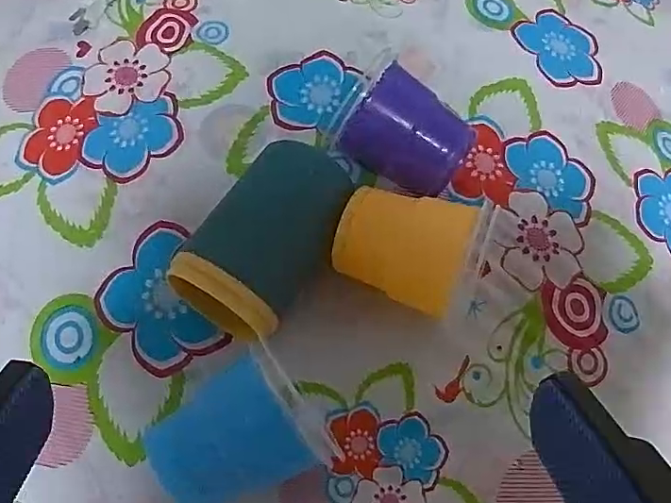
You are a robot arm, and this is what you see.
A bar sliding in from the right side of the image would reach which one last, the orange cup at (x=415, y=251) or the blue cup at (x=243, y=434)? the blue cup
From the camera's view, does putting your hand on the left side of the blue cup at (x=243, y=434) and pushing move the blue cup at (x=243, y=434) toward the purple cup at (x=394, y=127)? yes
